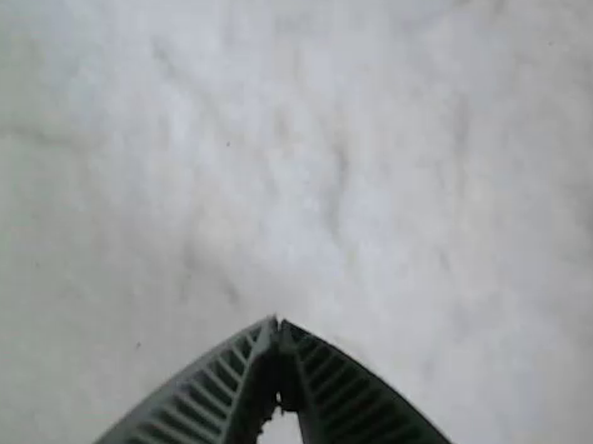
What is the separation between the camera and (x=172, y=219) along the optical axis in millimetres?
156

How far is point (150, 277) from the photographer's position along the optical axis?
0.158 m

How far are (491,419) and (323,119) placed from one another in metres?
0.089

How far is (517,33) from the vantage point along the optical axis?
14.0 cm

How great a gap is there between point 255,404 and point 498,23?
0.354 feet

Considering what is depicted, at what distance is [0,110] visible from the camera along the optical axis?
163 mm

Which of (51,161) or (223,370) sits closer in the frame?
(223,370)

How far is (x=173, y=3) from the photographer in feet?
0.506

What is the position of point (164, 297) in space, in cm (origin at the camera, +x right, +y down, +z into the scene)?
(-3.7, 2.1, 15.7)

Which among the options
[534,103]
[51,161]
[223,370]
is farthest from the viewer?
[51,161]

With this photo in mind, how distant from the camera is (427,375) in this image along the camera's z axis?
0.147 meters

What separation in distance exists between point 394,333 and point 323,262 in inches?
1.04

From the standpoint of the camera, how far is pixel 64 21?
15.9cm

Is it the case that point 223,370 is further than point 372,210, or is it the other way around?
point 372,210

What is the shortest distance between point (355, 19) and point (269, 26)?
0.023 m

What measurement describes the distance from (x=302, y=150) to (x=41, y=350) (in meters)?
0.094

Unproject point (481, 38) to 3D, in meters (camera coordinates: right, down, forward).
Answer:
(0.046, -0.046, 0.142)

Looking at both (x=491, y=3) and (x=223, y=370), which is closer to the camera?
(x=223, y=370)

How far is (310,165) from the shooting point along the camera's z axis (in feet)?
0.491

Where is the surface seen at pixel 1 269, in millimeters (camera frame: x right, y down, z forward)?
(-84, 14, 165)

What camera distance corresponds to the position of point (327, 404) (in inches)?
4.00

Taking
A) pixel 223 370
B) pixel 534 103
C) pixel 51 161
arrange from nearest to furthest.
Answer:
pixel 223 370 → pixel 534 103 → pixel 51 161

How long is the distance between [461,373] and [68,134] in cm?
12.5
